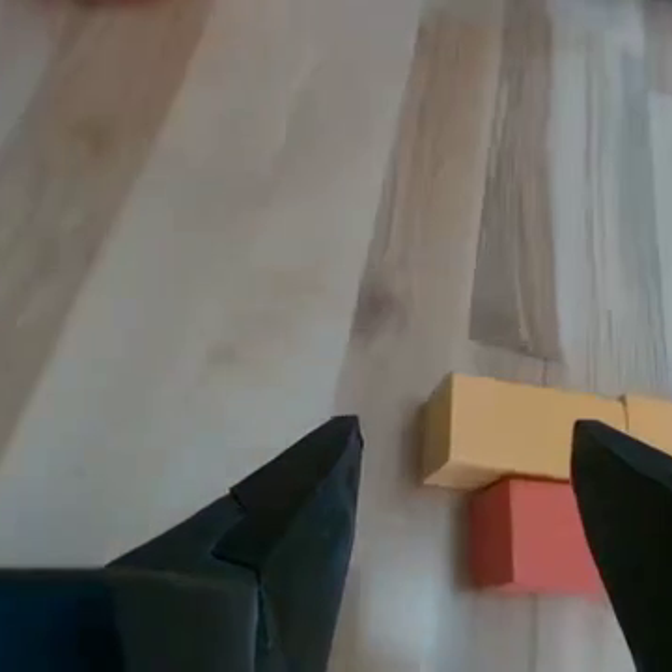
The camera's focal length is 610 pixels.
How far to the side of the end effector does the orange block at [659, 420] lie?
6.9 cm to the right or so.
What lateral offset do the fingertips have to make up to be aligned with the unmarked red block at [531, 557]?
Just about 2.2 cm to the right.
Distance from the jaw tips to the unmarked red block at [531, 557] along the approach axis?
Roughly 4.3 cm ahead of the tips.
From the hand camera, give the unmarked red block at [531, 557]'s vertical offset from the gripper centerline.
Jog 6.1 cm down.
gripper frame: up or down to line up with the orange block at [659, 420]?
You'd move down.
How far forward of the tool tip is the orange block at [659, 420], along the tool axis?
8.0 cm forward.
